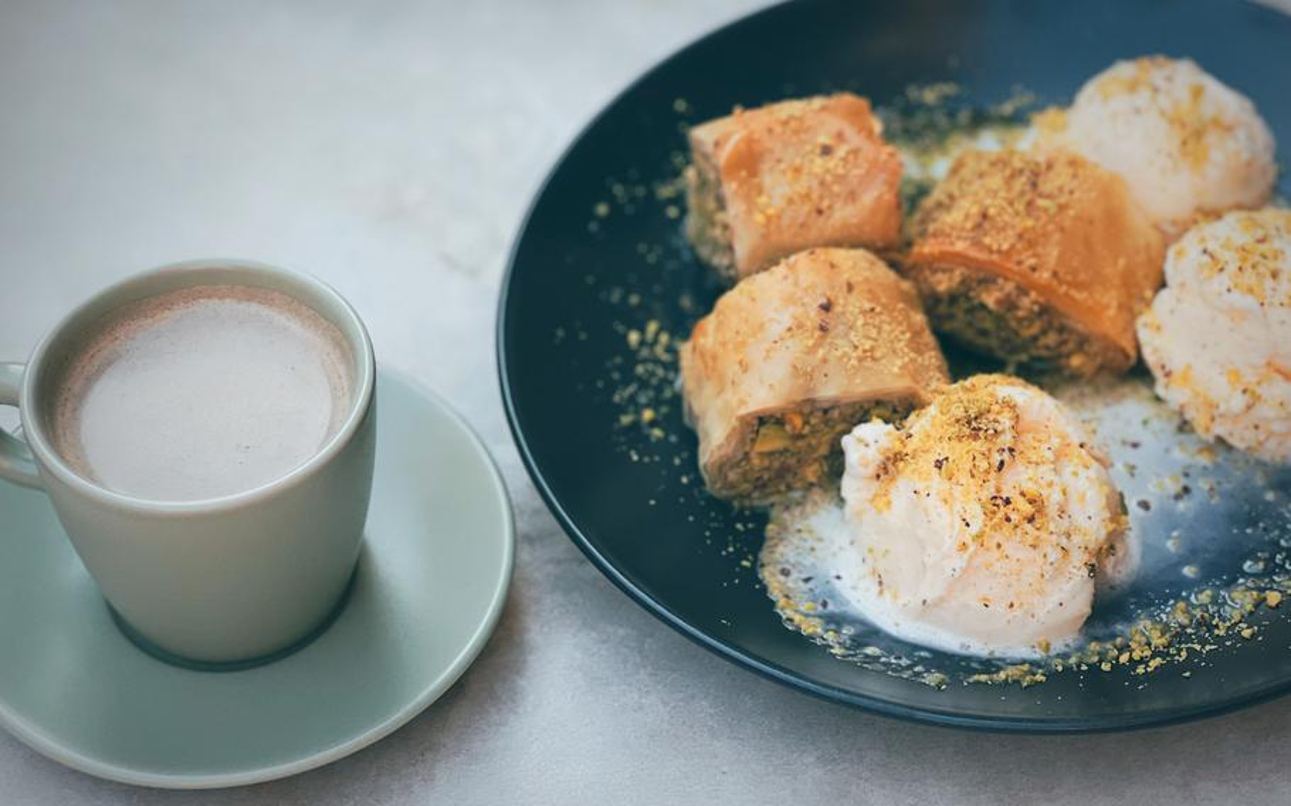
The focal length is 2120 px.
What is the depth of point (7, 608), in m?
0.399
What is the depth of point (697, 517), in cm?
43.7
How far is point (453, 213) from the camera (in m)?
0.536
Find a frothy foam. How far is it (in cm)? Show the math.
Pixel: (200, 393)
Opposite edges: (50, 422), (351, 362)
Size in pixels = sqrt((351 - 50)^2 + (422 - 362)^2) = 307 px
True size: about 5.6 cm
Depth = focal length * true size / size in pixels = 2120 * 5.6 / 307 = 38.7 cm
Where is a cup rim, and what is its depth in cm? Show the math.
Pixel: (220, 501)
Opposite edges: (24, 433), (373, 354)
Size in pixels = sqrt((373 - 24)^2 + (433 - 354)^2) = 358 px
True size: about 6.3 cm
Depth = focal length * true size / size in pixels = 2120 * 6.3 / 358 = 37.3 cm
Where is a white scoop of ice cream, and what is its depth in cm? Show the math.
Pixel: (978, 521)
Opposite edges: (850, 524), (1122, 515)
Size in pixels = sqrt((1122 - 850)^2 + (524 - 515)^2) = 272 px
True size: about 5.3 cm
Depth = focal length * true size / size in pixels = 2120 * 5.3 / 272 = 41.3 cm
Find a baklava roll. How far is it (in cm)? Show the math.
Pixel: (803, 371)
Opposite edges: (701, 453), (908, 283)
Size in pixels = sqrt((908 - 701)^2 + (453 - 283)^2) = 268 px
True size: about 5.6 cm
Depth = focal length * true size / size in pixels = 2120 * 5.6 / 268 = 44.3 cm
